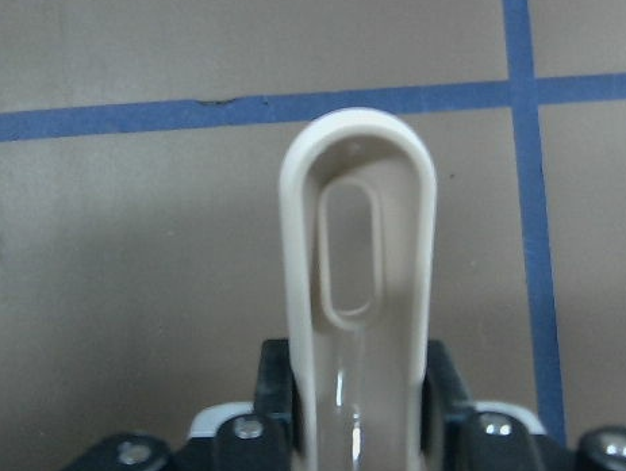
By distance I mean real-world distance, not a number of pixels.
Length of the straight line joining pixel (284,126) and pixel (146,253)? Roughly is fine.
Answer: 7 cm
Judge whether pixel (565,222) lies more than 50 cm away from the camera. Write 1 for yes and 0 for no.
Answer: 0
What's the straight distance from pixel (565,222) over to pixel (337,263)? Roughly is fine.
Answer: 9 cm
